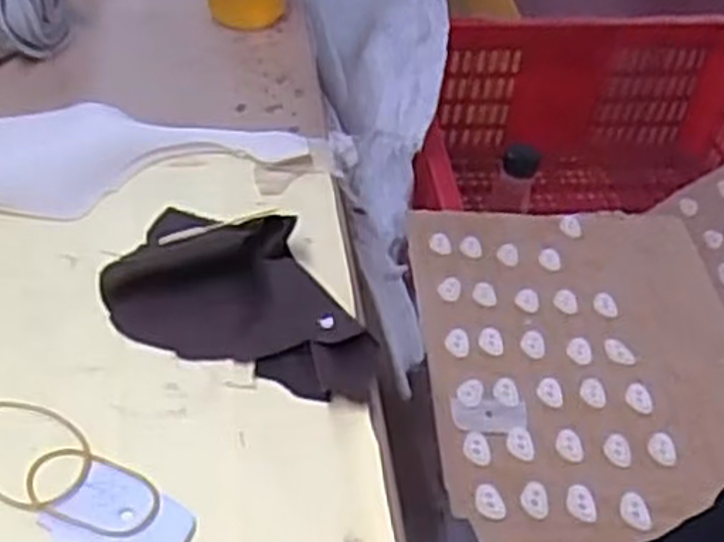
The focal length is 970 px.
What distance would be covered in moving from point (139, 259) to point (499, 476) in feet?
1.015

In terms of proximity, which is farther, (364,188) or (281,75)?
(364,188)

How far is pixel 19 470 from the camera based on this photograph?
1.232 ft

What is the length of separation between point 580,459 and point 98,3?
44.5 centimetres

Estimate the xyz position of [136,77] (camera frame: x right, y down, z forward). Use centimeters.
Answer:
(-13.8, -11.9, 58.5)

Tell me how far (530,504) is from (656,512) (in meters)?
0.081

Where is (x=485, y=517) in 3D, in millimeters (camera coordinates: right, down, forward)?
(77, 156, 627)

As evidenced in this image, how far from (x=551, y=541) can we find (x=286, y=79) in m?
0.330

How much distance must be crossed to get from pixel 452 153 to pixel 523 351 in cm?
52.5

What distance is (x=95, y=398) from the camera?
1.329 feet

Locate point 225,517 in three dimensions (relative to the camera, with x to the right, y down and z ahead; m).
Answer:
(-0.053, 0.095, 0.373)

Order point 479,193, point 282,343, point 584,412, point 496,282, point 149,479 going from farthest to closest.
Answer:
point 479,193 > point 496,282 > point 584,412 > point 282,343 > point 149,479

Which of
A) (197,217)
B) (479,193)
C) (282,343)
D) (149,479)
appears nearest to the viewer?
(149,479)

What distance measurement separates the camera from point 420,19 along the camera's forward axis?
35.06 inches

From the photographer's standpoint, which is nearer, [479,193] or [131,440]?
[131,440]

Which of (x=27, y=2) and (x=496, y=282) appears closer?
(x=27, y=2)

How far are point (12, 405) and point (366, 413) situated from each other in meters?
0.148

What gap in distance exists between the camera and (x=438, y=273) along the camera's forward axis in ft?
2.590

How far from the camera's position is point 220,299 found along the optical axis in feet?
1.465

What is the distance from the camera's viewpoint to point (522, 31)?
3.628ft

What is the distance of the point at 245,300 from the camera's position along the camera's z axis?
1.458ft

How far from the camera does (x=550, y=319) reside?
0.759 meters

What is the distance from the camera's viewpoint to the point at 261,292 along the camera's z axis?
447 mm
